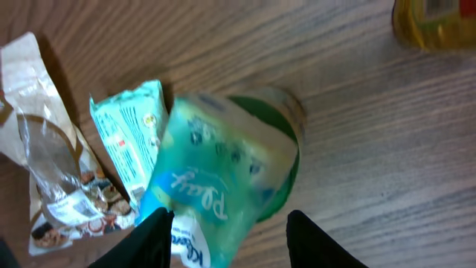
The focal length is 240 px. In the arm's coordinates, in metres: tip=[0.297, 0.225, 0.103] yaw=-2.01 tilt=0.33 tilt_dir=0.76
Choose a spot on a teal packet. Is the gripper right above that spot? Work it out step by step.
Teal packet: at (227, 156)
Going straight down, the gripper lands at: (235, 221)
Error right in the picture ≈ -0.003 m
Error up in the picture ≈ 0.027 m
Picture right, in the arm's axes = (cos(yaw), sin(yaw)) = (cos(-2.01), sin(-2.01)) = (-0.425, -0.905)
Picture up, in the arm's axes = (-sin(yaw), cos(yaw)) = (0.905, -0.425)
Move = error right * picture right + error up * picture up = -0.003 * (-0.425, -0.905) + 0.027 * (0.905, -0.425) = (0.026, -0.009) m
Goal = tip + move = (0.297, 0.225) + (0.026, -0.009) = (0.323, 0.216) m
Length of the move = sqrt(0.026^2 + (-0.009)^2) = 0.028 m
Lined up (within 0.02 m)? 0.028 >= 0.02, so no
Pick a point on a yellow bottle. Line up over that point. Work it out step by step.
Yellow bottle: at (433, 22)
Going straight down, the gripper lands at: (235, 221)
Error right in the picture ≈ 0.071 m
Error up in the picture ≈ 0.075 m
Picture right, in the arm's axes = (cos(yaw), sin(yaw)) = (cos(-2.01), sin(-2.01)) = (-0.425, -0.905)
Picture up, in the arm's axes = (-sin(yaw), cos(yaw)) = (0.905, -0.425)
Move = error right * picture right + error up * picture up = 0.071 * (-0.425, -0.905) + 0.075 * (0.905, -0.425) = (0.038, -0.096) m
Goal = tip + move = (0.297, 0.225) + (0.038, -0.096) = (0.335, 0.129) m
Length of the move = sqrt(0.038^2 + (-0.096)^2) = 0.103 m
Lined up to begin with (within 0.02 m)? 0.103 >= 0.02, so no
